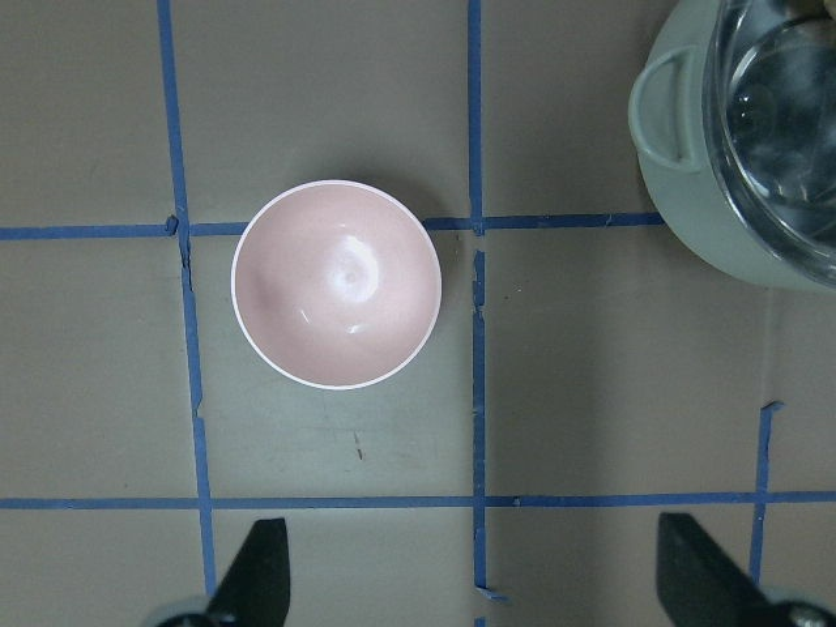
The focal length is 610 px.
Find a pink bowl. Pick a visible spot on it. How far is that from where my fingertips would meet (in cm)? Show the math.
Where the fingertips would meet: pixel (468, 533), depth ≈ 16.0 cm
Pink bowl: pixel (337, 273), depth ≈ 48.7 cm
Ahead = object depth - fingertip depth = 48.7 - 16.0 = 32.7 cm
Right of the fingertips ≈ -8.0 cm
Down from the fingertips ≈ -9.1 cm
Straight-line distance = √(ahead² + right² + down²) = √(32.7² + (-8.0)² + (-9.1)²) = 34.9 cm
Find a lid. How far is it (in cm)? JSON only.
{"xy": [771, 90], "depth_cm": 42.2}
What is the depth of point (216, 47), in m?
0.470
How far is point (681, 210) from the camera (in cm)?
41.4
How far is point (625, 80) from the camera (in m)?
0.465
